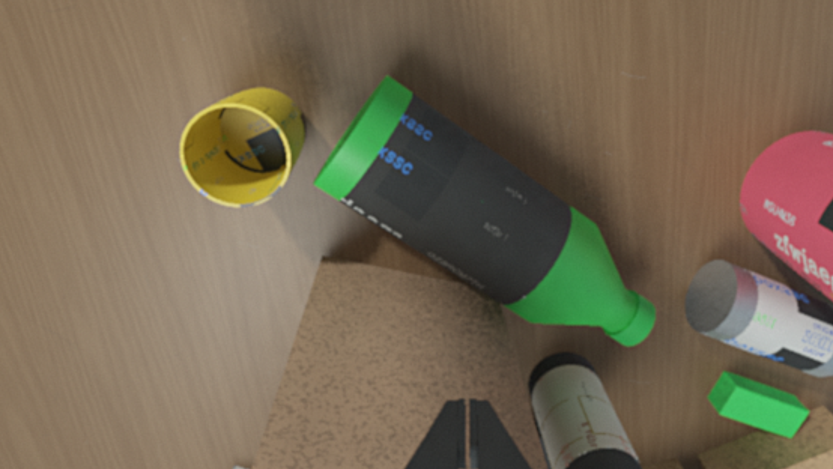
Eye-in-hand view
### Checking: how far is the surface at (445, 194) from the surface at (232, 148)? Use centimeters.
12.9

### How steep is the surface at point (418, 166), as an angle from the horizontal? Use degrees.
20

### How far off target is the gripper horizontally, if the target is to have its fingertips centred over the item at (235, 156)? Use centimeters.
9.4

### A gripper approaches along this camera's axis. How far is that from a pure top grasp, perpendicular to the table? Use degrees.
23

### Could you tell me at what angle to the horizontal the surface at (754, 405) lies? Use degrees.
0

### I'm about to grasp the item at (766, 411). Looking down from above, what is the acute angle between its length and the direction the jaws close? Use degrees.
24

